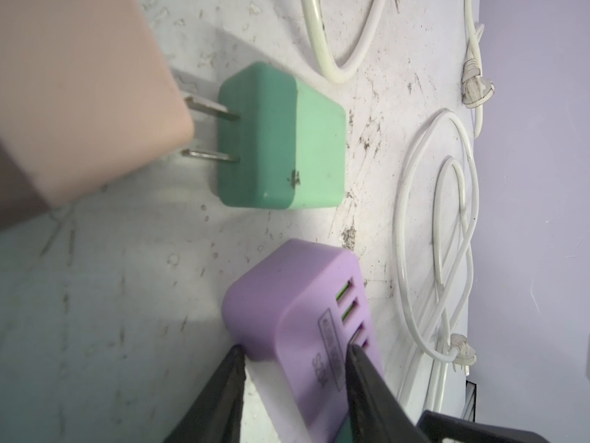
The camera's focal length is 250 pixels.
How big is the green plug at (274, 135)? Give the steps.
Physical span ≈ 4.9 cm
Edge pixels: (218, 135), (345, 135)
Span in pixels = 345 − 218 = 127 px
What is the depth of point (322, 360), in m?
0.09
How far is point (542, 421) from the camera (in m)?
0.42
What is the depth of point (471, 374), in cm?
48.1
